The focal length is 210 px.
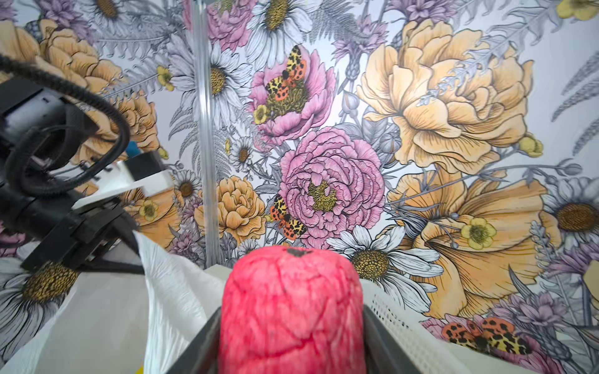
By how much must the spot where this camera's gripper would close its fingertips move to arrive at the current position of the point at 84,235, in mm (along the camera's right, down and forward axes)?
(-207, -16, 115)

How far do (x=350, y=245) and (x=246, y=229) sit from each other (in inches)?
16.07

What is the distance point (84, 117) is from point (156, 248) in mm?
160

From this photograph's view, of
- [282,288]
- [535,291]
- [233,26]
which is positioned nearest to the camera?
[282,288]

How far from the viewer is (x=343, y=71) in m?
0.57

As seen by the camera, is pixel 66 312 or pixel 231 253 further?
pixel 231 253

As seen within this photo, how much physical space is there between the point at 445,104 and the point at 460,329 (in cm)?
49.4

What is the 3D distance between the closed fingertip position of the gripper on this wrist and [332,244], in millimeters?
569

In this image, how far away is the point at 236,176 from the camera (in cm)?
81.7

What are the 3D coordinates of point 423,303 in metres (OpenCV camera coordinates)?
(0.332, 0.250, 0.534)

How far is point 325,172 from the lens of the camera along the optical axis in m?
0.63

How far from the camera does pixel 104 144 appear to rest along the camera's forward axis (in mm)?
584

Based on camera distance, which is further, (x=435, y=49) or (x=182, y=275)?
(x=435, y=49)

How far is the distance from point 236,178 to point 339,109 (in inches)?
17.67

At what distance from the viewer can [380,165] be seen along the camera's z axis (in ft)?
1.81

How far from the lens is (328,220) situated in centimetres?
64.3

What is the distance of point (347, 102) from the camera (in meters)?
0.58

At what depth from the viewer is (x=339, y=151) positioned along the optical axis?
23.70 inches

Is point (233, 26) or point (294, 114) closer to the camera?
point (294, 114)

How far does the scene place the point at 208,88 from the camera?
81.8cm

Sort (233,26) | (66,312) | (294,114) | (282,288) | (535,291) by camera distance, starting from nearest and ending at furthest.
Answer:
1. (282,288)
2. (66,312)
3. (535,291)
4. (294,114)
5. (233,26)

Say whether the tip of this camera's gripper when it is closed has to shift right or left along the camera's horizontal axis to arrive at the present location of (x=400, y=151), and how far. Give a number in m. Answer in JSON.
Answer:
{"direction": "right", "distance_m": 0.269}

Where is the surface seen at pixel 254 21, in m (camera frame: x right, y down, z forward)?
(-0.129, -0.549, 0.695)

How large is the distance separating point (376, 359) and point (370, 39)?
65.4 centimetres

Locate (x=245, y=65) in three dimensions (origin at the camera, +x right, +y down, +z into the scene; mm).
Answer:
(-169, -434, 734)

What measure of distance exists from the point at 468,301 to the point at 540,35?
518 millimetres

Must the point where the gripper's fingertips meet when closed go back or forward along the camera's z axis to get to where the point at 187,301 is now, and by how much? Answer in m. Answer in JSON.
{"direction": "forward", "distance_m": 0.159}
